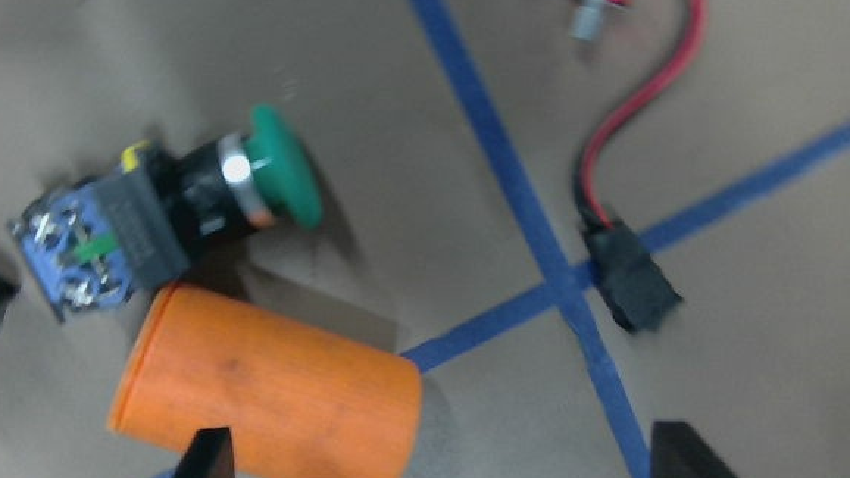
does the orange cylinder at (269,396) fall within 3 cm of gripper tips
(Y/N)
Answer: N.
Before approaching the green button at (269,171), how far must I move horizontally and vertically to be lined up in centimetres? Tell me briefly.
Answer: 4.4 cm to the left and 6.0 cm up, roughly.
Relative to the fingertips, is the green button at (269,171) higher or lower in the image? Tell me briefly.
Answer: In the image, the green button at (269,171) appears higher than the fingertips.
